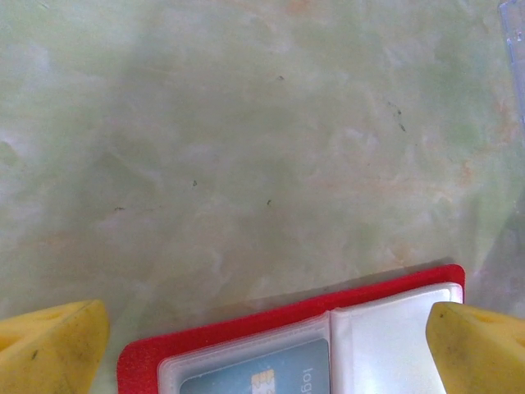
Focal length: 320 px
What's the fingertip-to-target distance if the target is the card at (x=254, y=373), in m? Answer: 0.03 m.
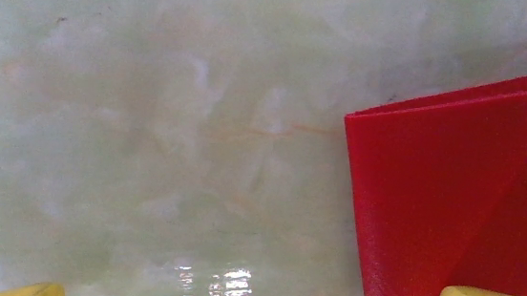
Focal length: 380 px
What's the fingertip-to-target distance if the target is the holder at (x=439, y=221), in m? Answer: 0.05 m.
